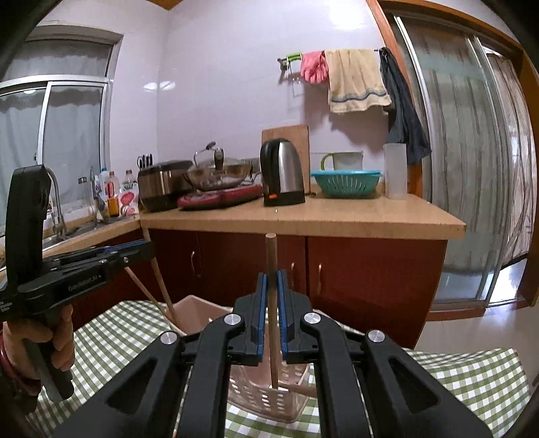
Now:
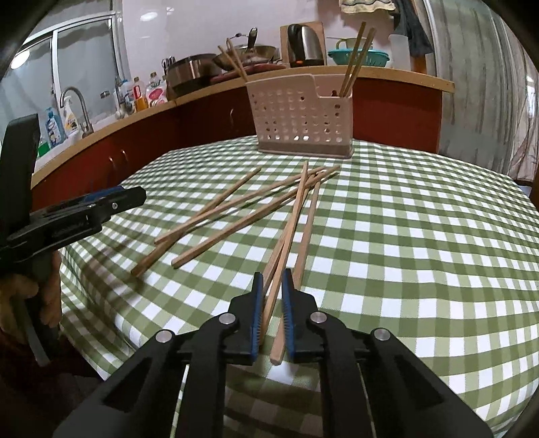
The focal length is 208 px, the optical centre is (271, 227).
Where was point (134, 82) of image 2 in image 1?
[109, 177]
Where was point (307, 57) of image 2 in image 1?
[283, 189]
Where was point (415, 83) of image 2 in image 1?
[416, 238]
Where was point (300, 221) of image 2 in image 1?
out of view
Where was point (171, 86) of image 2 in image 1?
[141, 195]
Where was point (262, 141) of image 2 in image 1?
hidden
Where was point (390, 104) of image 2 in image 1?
[380, 267]
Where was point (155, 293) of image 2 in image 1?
out of view
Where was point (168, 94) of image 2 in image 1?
[139, 203]
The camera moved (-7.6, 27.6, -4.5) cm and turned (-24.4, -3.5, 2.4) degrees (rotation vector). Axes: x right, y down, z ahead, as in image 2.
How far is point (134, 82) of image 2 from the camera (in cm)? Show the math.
Same point in image 1: (109, 177)
Lens distortion: too large to triangulate
Estimated depth ≈ 83.2 cm
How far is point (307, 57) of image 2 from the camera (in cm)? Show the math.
Same point in image 1: (283, 189)
Lens distortion: too large to triangulate
Estimated depth ≈ 59.8 cm
